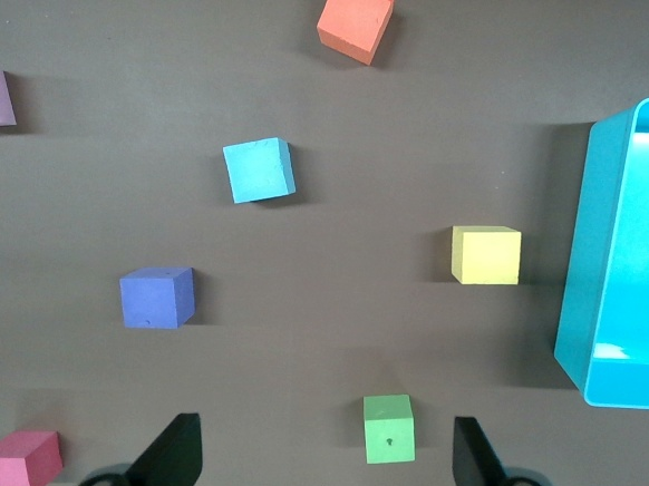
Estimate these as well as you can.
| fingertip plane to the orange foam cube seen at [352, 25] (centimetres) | 31 |
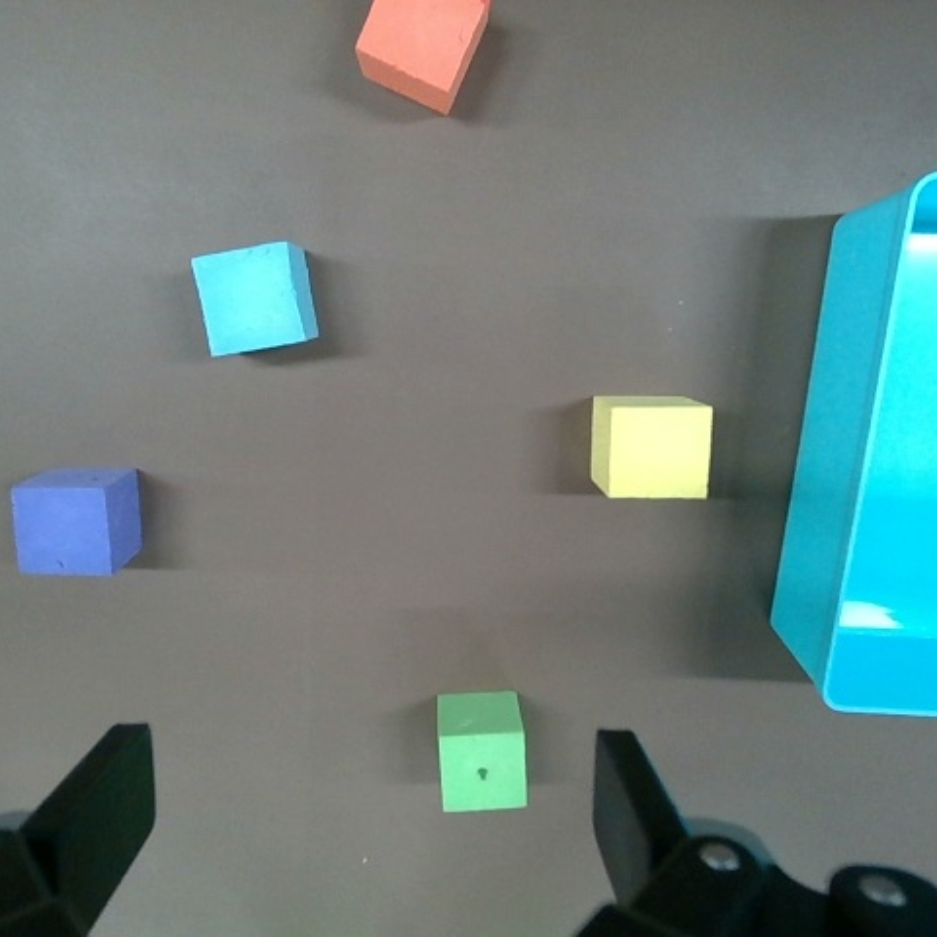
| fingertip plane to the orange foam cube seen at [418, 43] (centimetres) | 31 |
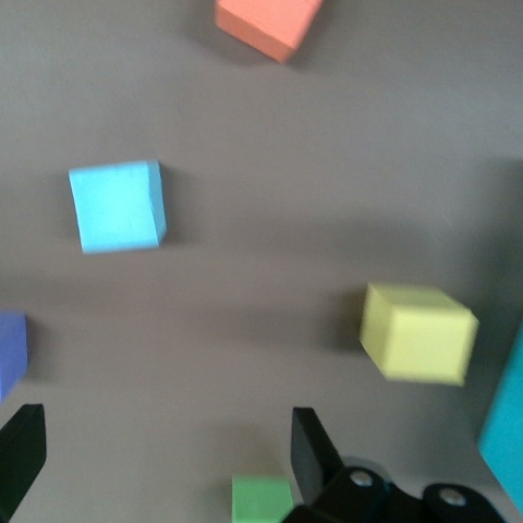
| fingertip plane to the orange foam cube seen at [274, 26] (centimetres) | 15 |
